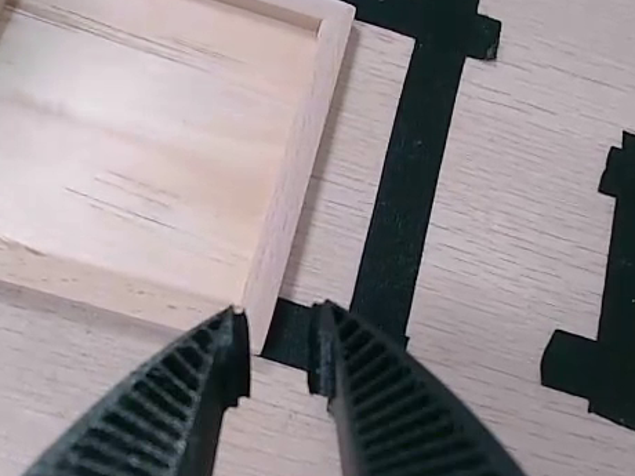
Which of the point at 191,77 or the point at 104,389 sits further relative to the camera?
the point at 191,77

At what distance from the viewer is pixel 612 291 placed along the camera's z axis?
0.674 ft

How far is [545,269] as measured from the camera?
8.04 inches

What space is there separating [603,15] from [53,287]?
213 mm

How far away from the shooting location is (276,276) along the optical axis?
0.619 feet

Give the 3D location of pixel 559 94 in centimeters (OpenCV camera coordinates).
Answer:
(8.4, -5.0, 22.4)

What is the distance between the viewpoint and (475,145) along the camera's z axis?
0.214 metres

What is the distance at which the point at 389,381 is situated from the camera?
0.108 metres

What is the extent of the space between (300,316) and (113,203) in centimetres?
6.7

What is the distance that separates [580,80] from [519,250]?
6.9 cm

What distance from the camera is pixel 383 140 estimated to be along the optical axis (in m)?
0.209

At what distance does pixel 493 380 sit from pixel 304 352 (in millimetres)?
58

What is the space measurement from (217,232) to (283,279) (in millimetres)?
25

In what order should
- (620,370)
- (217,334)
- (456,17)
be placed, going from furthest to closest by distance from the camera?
(456,17) > (620,370) > (217,334)

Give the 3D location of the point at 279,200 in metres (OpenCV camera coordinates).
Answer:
(-0.012, -0.012, 0.195)

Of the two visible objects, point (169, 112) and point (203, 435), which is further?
point (169, 112)

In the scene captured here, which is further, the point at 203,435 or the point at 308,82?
the point at 308,82

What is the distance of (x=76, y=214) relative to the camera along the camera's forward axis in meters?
0.187

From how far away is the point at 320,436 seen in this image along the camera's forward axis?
0.180 meters

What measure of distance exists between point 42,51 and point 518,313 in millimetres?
174

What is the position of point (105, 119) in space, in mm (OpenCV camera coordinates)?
(-67, -38, 197)

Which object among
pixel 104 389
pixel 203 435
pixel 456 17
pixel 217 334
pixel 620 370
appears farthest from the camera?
pixel 456 17

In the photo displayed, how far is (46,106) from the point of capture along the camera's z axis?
7.71 inches
